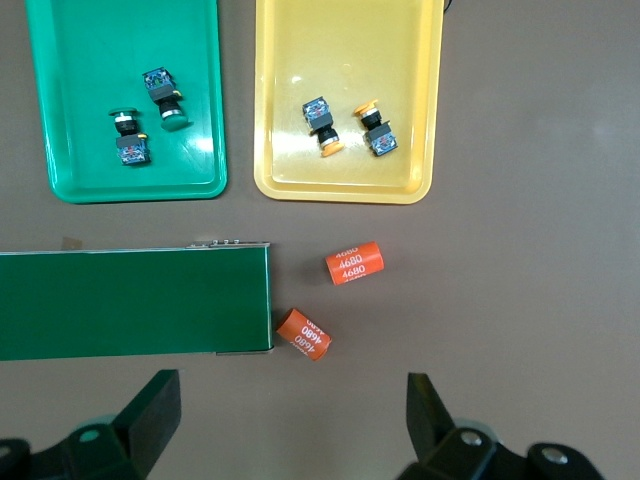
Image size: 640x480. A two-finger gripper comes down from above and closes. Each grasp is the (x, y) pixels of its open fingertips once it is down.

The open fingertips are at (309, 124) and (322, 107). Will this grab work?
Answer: No

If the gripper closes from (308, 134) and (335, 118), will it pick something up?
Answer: Yes

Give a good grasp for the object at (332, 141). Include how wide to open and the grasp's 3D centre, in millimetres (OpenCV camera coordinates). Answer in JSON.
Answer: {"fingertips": [[306, 136], [338, 120]], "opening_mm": 54, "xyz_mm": [0, -170, 581]}

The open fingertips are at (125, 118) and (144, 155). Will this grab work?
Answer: No

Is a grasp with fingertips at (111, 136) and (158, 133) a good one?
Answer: Yes

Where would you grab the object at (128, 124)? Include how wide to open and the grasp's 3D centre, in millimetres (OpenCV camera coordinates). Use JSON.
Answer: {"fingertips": [[126, 106], [140, 167]], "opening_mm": 90, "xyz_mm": [-278, -154, 566]}

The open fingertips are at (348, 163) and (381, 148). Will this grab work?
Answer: No

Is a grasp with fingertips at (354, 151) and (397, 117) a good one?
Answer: Yes

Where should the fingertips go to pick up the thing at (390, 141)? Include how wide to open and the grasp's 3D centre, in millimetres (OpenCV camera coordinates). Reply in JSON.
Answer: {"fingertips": [[357, 137], [390, 120]], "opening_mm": 56, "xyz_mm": [78, -171, 585]}

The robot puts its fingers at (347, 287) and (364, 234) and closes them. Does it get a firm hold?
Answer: Yes

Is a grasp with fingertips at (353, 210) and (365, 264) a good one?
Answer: No

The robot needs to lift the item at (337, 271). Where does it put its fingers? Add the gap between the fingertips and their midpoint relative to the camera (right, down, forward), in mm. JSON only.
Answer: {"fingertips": [[347, 242], [359, 279]], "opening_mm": 63, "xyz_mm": [48, 30, 609]}

